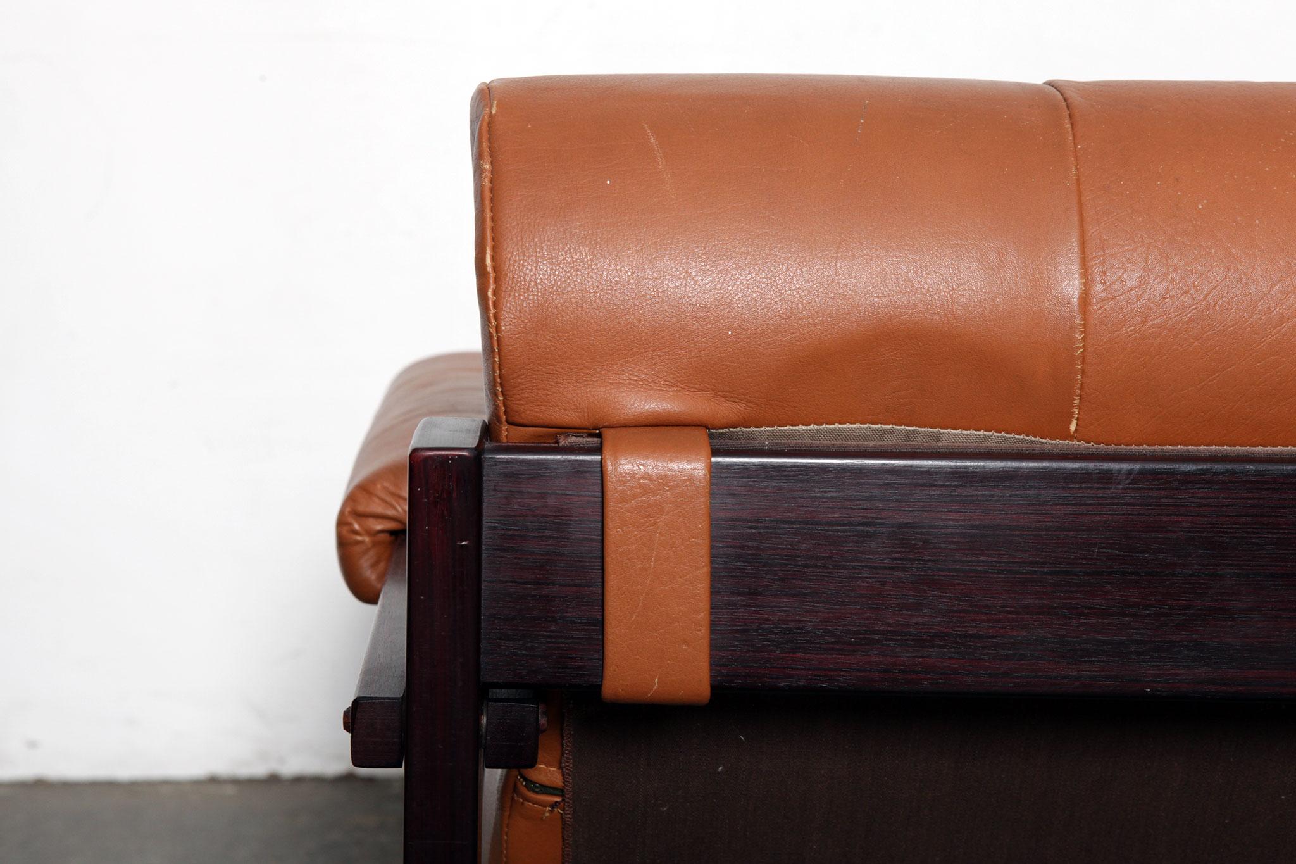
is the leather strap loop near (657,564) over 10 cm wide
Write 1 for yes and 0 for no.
0
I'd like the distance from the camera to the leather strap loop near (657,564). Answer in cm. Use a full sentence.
In this image, the depth of the leather strap loop near (657,564) is roughly 95.3 cm.
